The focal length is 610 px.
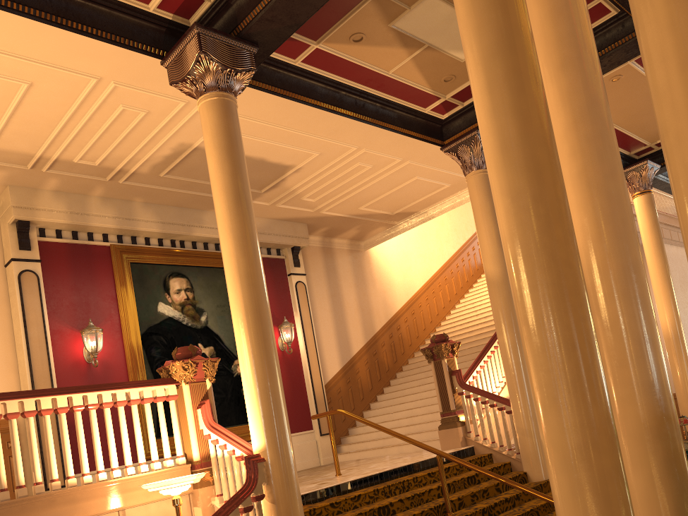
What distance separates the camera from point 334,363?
42.2ft

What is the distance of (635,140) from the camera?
11117 millimetres

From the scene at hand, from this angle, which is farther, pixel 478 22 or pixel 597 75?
pixel 597 75

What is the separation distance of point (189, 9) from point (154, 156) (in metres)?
3.15

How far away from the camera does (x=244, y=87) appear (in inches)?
252

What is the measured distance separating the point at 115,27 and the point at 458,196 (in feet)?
26.0

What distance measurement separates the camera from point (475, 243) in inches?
703

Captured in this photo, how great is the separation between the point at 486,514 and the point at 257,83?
5463 mm

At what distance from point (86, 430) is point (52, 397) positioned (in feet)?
12.8

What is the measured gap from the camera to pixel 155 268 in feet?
34.7

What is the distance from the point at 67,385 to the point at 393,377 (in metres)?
7.13

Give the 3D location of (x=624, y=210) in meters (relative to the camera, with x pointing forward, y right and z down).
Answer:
(3.50, 1.60, -0.28)

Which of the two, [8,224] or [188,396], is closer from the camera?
[188,396]

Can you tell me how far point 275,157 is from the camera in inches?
380

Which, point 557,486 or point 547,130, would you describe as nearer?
point 557,486

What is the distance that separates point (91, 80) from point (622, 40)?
5945mm

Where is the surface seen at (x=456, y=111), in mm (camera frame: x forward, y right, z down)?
(8958, 1559, -2008)

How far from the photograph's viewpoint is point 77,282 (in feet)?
31.7

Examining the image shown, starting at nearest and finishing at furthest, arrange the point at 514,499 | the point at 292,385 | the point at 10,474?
the point at 514,499, the point at 10,474, the point at 292,385

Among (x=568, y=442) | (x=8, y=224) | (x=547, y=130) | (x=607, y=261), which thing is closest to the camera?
(x=568, y=442)

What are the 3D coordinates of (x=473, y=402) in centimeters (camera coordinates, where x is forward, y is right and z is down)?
(942, 208, 226)

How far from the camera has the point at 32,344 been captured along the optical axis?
8805 millimetres

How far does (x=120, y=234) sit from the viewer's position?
34.0 ft
